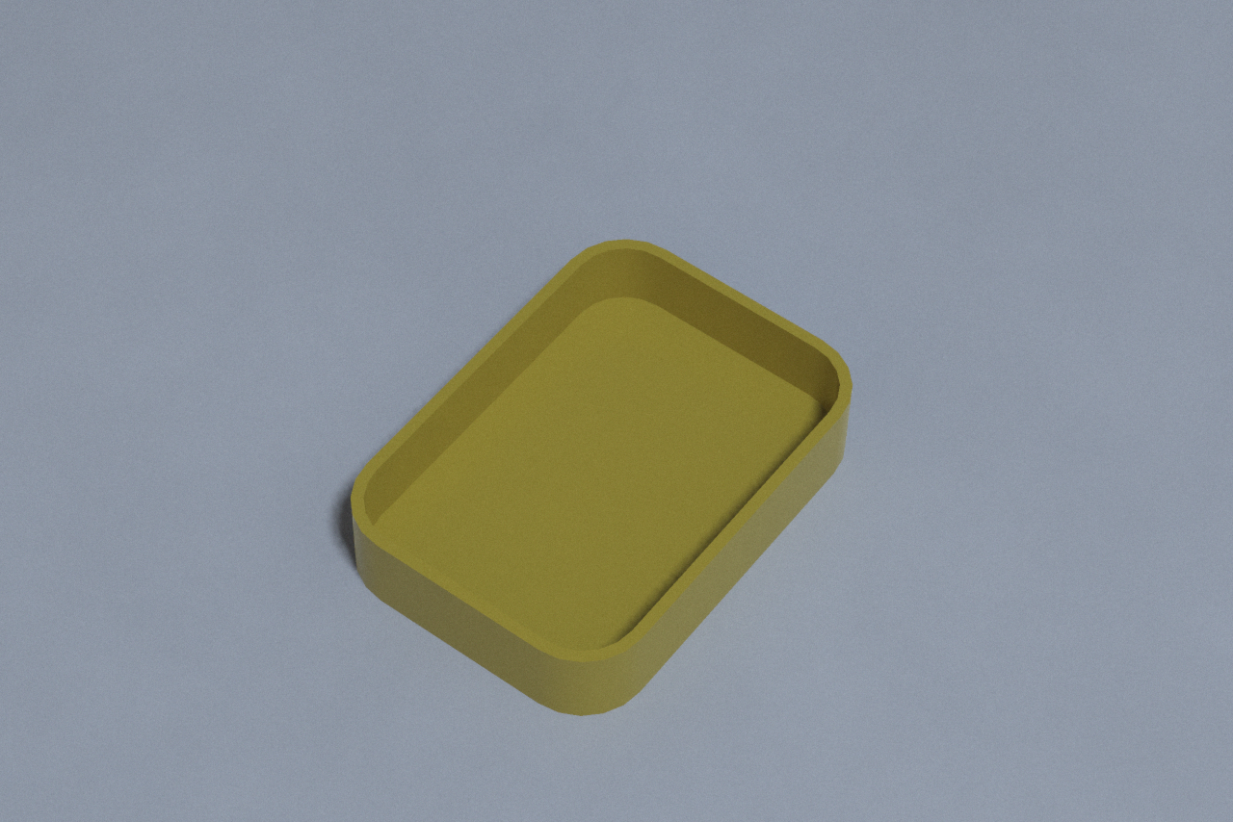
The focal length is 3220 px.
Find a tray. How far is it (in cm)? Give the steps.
Pixel: (601, 475)
Edge pixels: (445, 642), (750, 299)
Apparent span = √((750 − 445)² + (642 − 299)²) = 459 px
Actual span ≈ 9.2 cm
Distance from the camera = focal length × actual span ÷ apparent span = 3220 × 9.2 ÷ 459 = 64.5 cm
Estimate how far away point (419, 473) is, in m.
0.621
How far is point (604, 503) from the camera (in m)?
0.619
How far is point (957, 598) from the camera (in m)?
0.610
